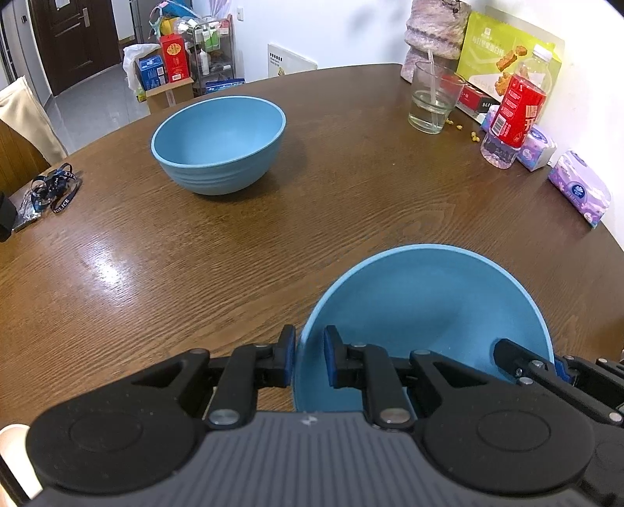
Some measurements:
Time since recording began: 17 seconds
Work out how far pixel (271, 59) is from the table near (195, 265). In centimetres, please.
=> 135.7
Compute the depth of pixel (461, 204) in camera coordinates. In centimetres, please.
=> 33.3
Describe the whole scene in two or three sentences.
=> Two blue bowls sit on a large brown table, one near the black gripper at the bottom and the other farther back. A drinking glass, a bottle and some packages are grouped near the white wall on the right, and a bundle of dark cable lies on the left. Behind the table there is a dark door and a rack filled with assorted items.
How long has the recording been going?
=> 17 seconds
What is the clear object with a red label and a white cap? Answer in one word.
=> Bottle
Looking at this photo, is pixel (110, 164) farther from the camera than the table near (195, 265)?
=> yep
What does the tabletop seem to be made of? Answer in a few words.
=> Wood, with visible grain
